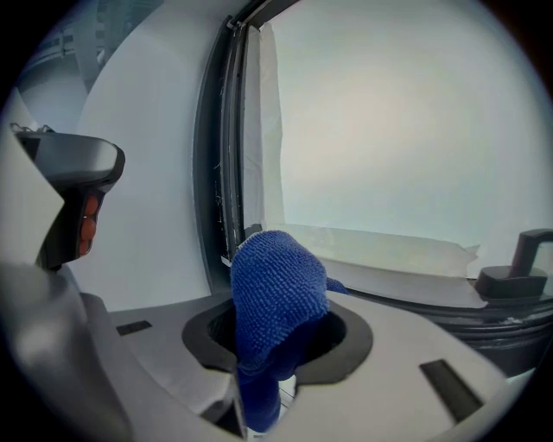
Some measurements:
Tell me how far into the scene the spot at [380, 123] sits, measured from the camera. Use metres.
~0.109 metres
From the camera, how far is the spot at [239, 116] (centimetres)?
~20.6 centimetres
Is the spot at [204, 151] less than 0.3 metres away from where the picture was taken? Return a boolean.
True
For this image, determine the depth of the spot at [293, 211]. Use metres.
~0.218 metres
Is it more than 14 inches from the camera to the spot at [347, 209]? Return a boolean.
False
